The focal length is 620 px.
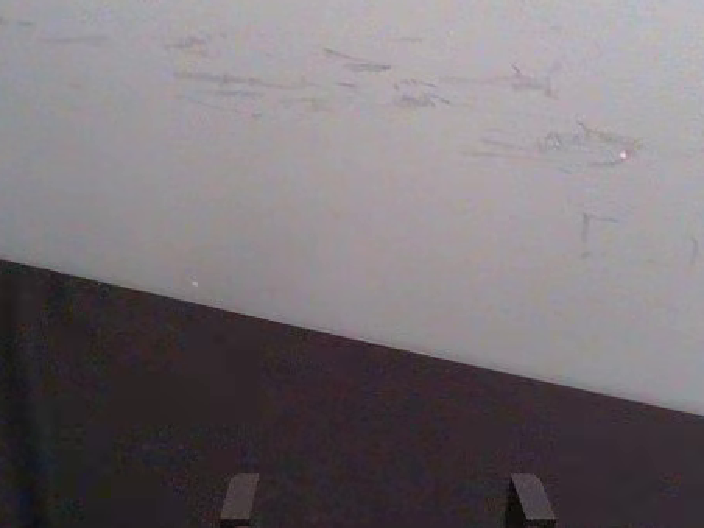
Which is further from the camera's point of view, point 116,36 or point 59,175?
point 59,175

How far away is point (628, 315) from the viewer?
0.379 m

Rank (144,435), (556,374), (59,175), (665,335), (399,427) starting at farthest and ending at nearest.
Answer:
1. (59,175)
2. (556,374)
3. (665,335)
4. (399,427)
5. (144,435)

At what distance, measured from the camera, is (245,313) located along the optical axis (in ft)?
1.477

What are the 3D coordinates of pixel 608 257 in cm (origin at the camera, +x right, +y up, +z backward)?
(15.4, 0.4, -36.8)

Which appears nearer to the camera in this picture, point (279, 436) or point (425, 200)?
point (279, 436)

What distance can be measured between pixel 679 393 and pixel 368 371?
0.668 feet

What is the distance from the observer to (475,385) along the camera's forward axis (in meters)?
0.386

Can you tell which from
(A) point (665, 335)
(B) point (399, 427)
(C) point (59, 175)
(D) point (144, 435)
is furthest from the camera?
(C) point (59, 175)

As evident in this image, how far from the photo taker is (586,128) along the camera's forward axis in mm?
342

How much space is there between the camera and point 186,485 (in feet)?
0.963

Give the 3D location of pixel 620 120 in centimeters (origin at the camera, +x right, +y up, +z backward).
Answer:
(14.6, 7.8, -33.6)

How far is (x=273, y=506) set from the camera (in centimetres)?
28.7

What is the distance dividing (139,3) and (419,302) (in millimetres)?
254

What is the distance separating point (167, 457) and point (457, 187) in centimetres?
22.4

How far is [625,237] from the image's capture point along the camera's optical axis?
36.0cm

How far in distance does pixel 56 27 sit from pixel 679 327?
43.4 centimetres

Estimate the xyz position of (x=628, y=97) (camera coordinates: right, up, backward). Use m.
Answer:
(0.148, 0.089, -0.330)

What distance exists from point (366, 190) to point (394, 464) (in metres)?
0.168

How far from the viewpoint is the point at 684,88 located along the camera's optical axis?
0.322m

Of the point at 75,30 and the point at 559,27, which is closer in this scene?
the point at 559,27

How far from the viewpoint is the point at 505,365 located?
0.414m

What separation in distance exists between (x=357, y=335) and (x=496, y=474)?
0.148m
